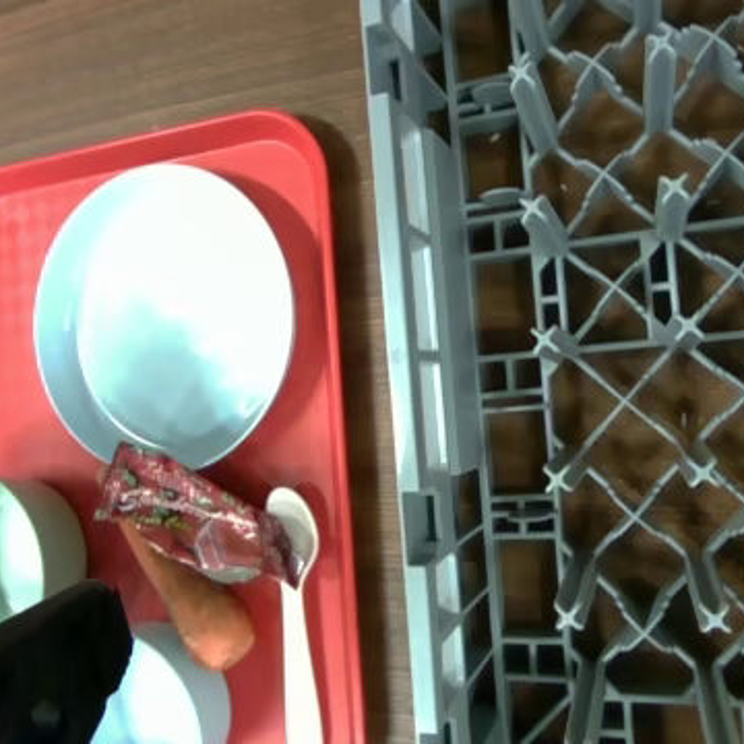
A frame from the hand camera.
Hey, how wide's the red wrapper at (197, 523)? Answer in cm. 4.6 cm
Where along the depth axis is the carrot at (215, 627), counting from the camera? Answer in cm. 36.7 cm
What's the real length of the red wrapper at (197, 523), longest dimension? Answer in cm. 12.1 cm
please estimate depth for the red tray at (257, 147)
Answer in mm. 399 mm
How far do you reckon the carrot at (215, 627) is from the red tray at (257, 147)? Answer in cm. 27.6 cm
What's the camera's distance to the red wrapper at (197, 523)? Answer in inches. 14.1 in
